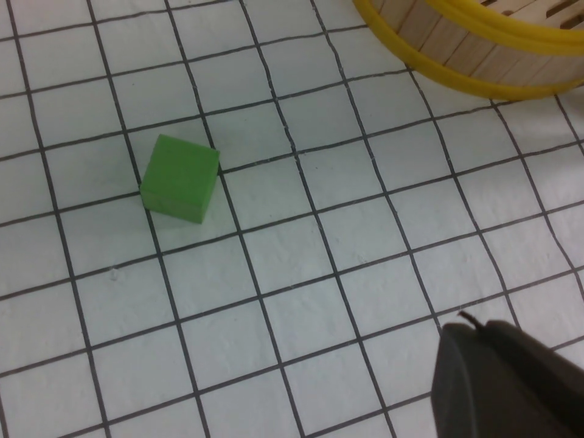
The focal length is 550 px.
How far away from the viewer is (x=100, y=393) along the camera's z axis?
281mm

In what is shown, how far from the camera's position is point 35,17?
346mm

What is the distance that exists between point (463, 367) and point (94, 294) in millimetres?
244

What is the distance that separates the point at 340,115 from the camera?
0.368m

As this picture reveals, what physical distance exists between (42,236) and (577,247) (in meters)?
0.332

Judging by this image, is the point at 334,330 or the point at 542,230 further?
the point at 542,230

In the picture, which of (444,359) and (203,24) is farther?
(203,24)

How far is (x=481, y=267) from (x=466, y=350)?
264 millimetres

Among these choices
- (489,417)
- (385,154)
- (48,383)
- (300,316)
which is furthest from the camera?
(385,154)

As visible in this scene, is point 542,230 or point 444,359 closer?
point 444,359

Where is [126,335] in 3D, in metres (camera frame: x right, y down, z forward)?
(-0.090, 0.063, 0.293)

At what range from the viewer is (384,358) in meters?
0.318

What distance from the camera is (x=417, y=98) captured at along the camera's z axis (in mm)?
382

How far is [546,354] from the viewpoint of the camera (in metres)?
0.100

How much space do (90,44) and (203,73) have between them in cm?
7.3

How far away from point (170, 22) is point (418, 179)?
19.5 cm

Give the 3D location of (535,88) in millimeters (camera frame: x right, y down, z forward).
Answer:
(159, -86, 373)

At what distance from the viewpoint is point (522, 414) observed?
81mm

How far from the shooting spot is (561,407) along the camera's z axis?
3.37 inches

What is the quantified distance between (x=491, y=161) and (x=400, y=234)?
0.087m

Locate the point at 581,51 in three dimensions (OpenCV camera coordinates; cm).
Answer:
(16.8, -9.8, 33.2)

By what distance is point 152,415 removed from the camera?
283 mm

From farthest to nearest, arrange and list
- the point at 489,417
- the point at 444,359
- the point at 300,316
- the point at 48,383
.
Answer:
the point at 300,316 > the point at 48,383 > the point at 444,359 > the point at 489,417
